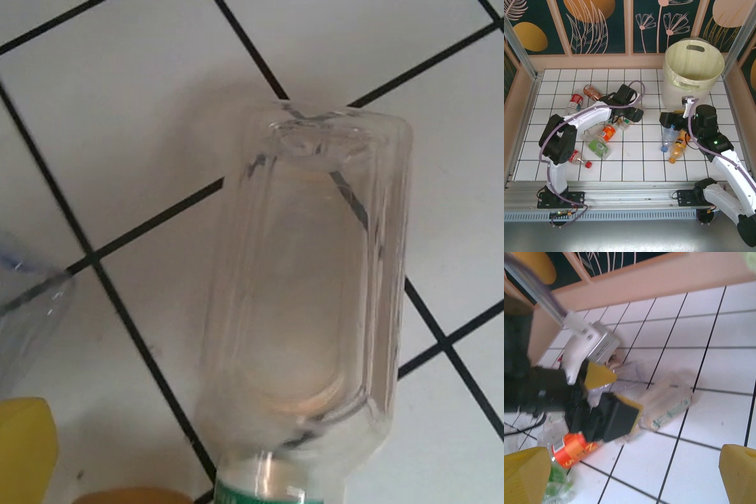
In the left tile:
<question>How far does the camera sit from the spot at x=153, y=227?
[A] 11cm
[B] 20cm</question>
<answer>B</answer>
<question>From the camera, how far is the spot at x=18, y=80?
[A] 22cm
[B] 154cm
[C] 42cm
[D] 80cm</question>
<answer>A</answer>
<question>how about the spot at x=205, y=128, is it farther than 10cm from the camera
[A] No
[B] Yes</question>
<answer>B</answer>
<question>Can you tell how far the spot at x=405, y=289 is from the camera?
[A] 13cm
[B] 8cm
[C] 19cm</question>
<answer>C</answer>
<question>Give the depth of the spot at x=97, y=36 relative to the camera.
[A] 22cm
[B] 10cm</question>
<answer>A</answer>
